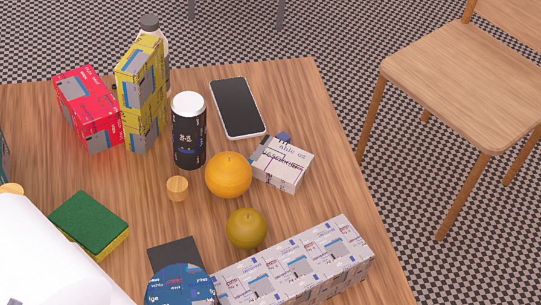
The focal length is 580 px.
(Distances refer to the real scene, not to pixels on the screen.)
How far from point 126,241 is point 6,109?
1.138ft

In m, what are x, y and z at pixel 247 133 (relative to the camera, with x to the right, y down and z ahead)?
(-0.040, -0.033, 1.001)

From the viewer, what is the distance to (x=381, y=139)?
2.160 m

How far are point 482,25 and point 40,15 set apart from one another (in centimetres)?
195.2

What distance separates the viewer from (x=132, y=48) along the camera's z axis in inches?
33.85

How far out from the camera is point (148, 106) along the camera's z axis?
907mm

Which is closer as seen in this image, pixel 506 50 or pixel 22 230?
pixel 22 230

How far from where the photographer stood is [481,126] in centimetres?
159.1

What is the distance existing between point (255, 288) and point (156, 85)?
1.186 feet

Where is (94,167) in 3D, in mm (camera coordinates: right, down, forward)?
(-282, 25, 935)

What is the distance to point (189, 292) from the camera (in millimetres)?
686

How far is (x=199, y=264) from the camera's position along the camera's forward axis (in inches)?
32.70

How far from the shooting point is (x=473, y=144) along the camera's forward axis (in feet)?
5.161

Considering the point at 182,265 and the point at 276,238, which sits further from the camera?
the point at 276,238

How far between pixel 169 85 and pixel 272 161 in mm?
249

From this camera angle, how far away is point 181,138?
0.886 m

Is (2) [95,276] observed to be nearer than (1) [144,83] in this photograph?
Yes
